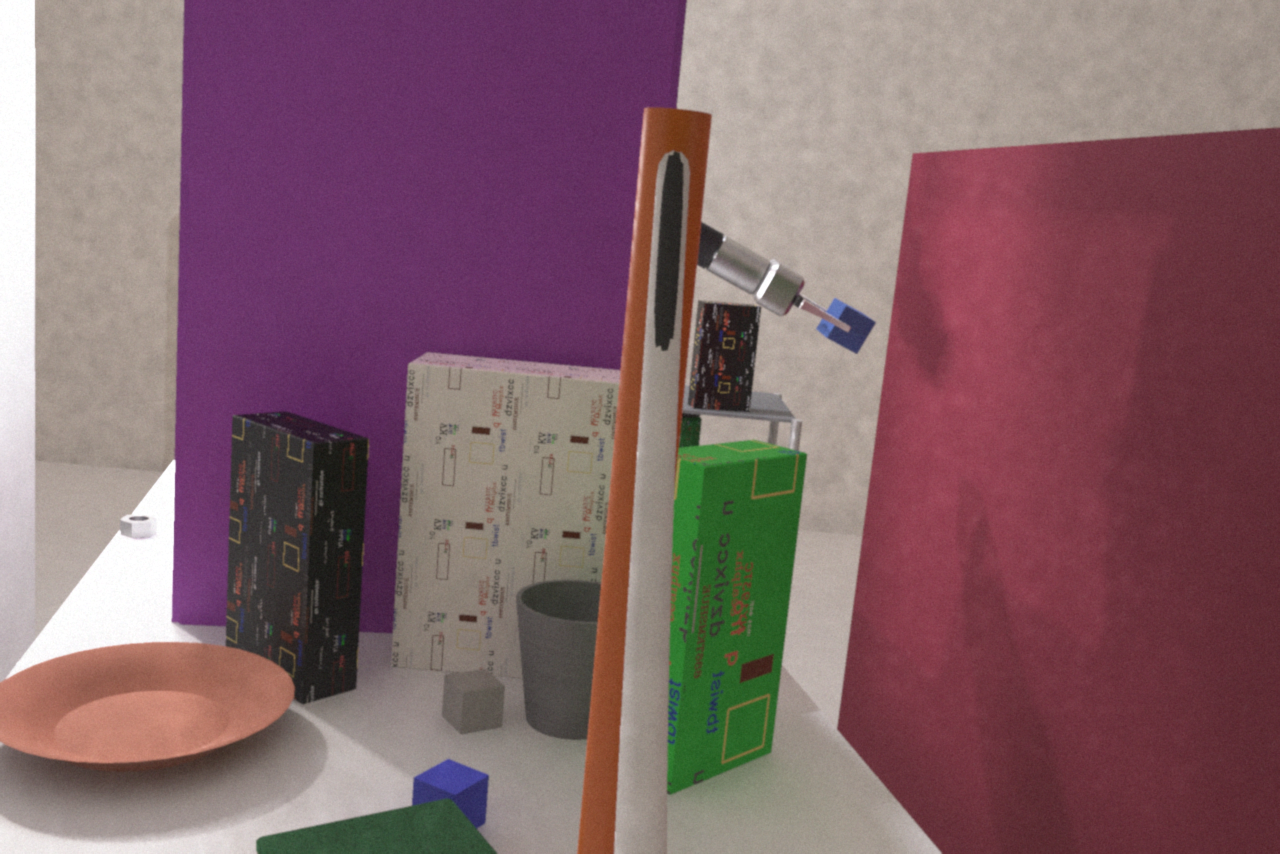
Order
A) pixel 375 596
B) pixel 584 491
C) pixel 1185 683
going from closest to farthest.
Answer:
pixel 584 491 < pixel 375 596 < pixel 1185 683

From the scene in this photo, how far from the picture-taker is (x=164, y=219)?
4.140m

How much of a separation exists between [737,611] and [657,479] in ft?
1.162

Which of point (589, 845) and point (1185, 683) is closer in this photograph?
point (589, 845)

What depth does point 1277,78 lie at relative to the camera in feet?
13.222

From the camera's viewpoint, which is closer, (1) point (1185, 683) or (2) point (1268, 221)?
(2) point (1268, 221)

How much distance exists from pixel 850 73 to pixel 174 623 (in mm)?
3666

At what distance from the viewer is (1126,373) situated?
1.030m

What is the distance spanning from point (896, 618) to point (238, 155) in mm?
999

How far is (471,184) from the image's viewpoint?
769mm

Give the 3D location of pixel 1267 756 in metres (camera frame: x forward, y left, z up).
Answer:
(0.850, -0.460, -0.242)

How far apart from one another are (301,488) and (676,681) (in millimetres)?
246

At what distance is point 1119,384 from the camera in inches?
40.91

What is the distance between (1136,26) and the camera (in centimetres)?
400.2

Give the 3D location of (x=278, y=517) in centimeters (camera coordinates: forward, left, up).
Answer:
(69.6, 21.7, -5.4)

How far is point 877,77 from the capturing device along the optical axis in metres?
4.038

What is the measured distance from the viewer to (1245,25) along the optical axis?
157.45 inches
